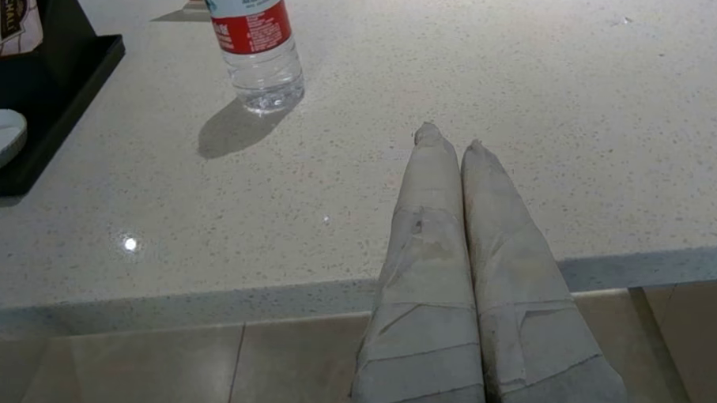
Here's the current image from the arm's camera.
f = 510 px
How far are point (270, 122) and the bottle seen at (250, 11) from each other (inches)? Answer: approx 3.8 in
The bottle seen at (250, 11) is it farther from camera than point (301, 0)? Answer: No.
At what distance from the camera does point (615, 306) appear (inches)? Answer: 47.2 in or so.
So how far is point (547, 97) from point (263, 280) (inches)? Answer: That's roughly 11.2 in.
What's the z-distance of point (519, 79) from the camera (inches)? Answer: Depth: 17.9 in.
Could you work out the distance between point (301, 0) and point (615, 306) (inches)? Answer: It's about 40.9 in.
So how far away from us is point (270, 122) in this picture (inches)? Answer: Looks like 18.5 in.
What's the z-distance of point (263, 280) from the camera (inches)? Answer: 13.5 in.
